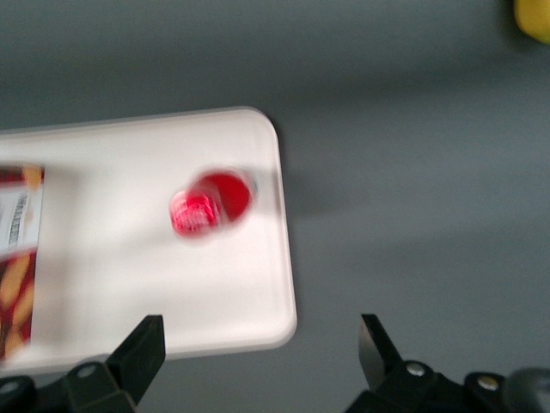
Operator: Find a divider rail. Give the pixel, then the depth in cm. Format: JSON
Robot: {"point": null, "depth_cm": null}
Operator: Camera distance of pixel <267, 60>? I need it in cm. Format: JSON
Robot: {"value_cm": 35.3}
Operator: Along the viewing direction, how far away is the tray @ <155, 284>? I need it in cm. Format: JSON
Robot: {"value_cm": 37.5}
